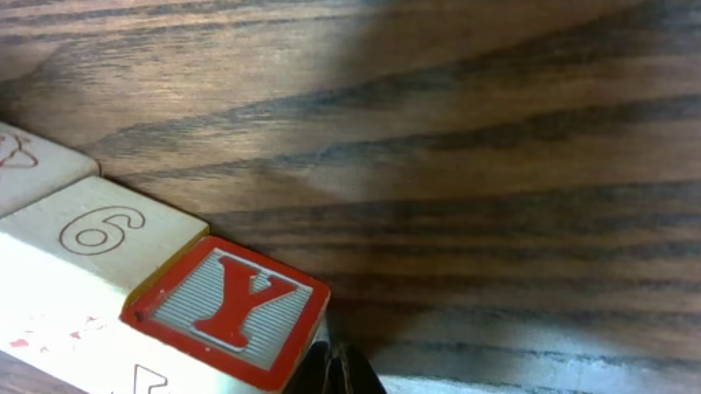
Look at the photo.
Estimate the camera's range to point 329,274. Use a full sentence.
Point 329,274 sits 0.091 m from the camera.
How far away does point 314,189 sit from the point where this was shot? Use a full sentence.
Point 314,189 appears at a camera distance of 0.085 m.
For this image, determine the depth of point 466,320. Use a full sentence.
The z-distance from the camera to point 466,320 is 0.085 m.
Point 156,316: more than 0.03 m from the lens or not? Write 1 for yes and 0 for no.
1
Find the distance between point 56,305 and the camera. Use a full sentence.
Point 56,305 appears at a camera distance of 0.079 m.
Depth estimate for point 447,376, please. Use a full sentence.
The depth at point 447,376 is 0.092 m.
